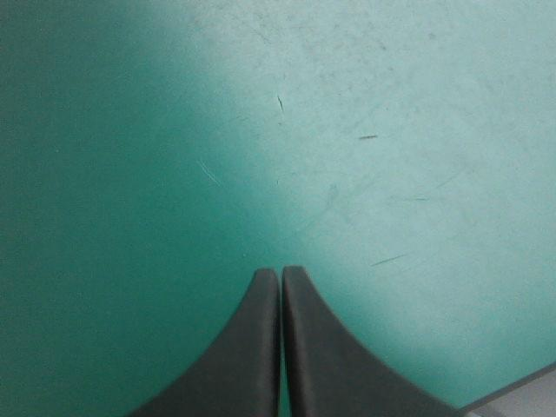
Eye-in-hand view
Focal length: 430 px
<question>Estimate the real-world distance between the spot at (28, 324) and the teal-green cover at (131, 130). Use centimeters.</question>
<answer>Estimated: 11.2 cm.</answer>
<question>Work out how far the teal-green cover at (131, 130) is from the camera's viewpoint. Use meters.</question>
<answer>Depth: 0.236 m.</answer>
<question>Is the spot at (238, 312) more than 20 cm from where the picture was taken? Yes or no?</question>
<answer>no</answer>
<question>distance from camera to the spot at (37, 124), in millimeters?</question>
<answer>Depth: 245 mm.</answer>
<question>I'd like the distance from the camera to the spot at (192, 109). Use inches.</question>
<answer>The camera is 9.2 in from the spot at (192, 109).</answer>
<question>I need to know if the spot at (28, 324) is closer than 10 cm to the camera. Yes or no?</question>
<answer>no</answer>
